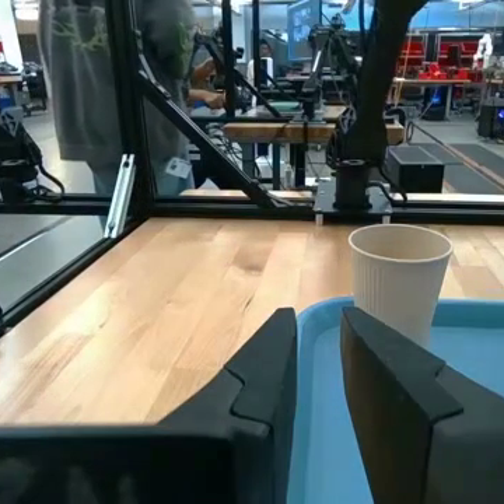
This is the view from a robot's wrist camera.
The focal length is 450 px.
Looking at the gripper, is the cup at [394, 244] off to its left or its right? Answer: right
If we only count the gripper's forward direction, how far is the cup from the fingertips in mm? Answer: 276 mm
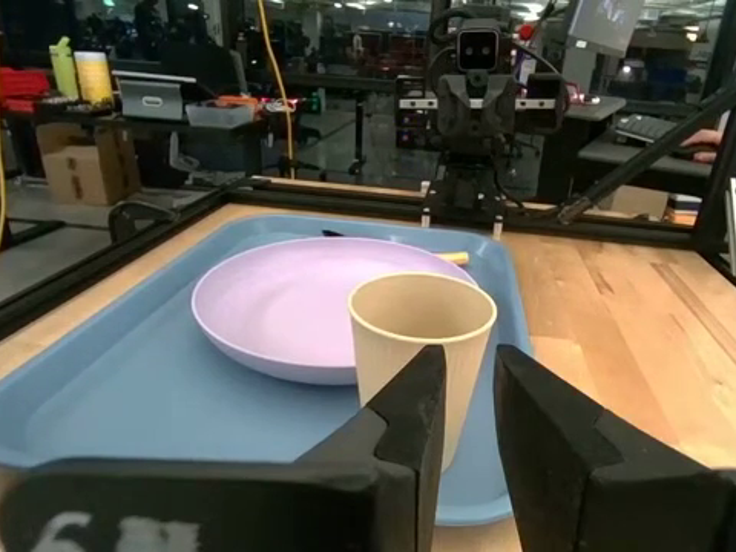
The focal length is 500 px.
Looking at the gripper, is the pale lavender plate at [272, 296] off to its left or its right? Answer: left
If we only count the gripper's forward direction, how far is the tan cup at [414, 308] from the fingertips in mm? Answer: 198 mm
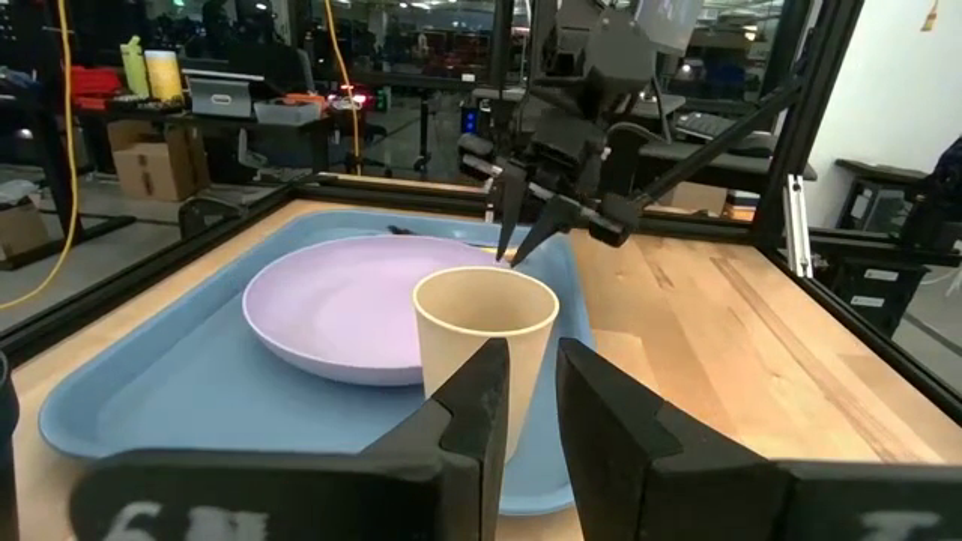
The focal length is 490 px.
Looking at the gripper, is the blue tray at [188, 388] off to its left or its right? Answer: left
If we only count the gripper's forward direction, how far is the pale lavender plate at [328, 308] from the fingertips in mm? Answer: 339 mm
